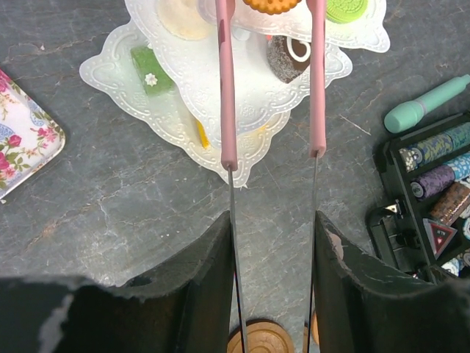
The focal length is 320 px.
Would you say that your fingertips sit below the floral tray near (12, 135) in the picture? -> Yes.
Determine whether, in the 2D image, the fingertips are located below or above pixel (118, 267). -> Above.
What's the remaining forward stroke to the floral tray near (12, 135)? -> 18.8 cm.
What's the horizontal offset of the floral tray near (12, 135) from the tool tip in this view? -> Left by 30.1 cm.
